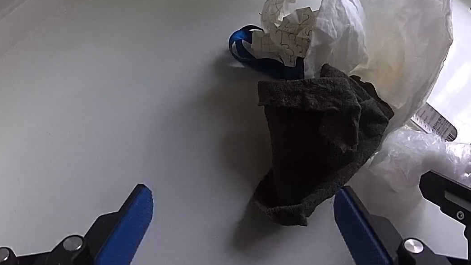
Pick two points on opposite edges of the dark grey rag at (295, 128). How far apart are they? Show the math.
Real size ≈ 7.8 cm
Edge pixels: (258, 94), (349, 178)
Size in pixels = √((349 − 258)² + (178 − 94)²) = 124 px
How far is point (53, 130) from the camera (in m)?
0.189
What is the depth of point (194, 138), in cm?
20.2
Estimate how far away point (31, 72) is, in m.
0.219
